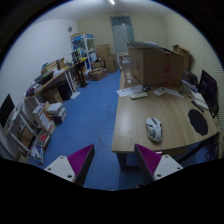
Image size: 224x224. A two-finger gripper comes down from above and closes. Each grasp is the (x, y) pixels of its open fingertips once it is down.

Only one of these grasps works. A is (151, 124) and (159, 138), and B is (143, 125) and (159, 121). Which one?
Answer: B

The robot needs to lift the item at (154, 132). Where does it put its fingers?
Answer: [[145, 130], [162, 128]]

